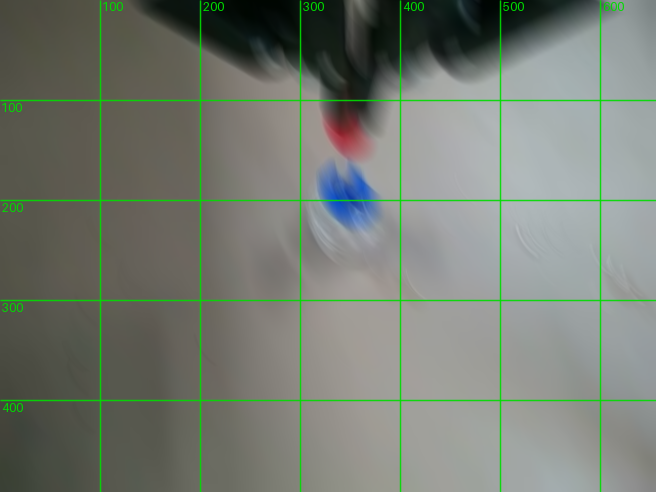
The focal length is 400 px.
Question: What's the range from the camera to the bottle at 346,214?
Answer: About 11.3in

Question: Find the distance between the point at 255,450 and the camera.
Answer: About 13.7in

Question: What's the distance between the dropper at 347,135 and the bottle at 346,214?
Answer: About 4.9in

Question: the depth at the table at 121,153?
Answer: About 15.8in

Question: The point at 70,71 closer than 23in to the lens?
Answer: Yes

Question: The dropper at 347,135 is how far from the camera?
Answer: About 6.5in

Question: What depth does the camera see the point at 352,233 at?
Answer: About 12.8in

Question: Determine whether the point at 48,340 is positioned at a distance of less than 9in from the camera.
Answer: No

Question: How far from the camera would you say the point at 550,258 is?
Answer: About 15.1in

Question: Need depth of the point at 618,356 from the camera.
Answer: About 14.5in

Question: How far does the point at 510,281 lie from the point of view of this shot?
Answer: About 14.9in

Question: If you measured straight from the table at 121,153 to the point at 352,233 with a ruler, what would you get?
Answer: About 10.1in

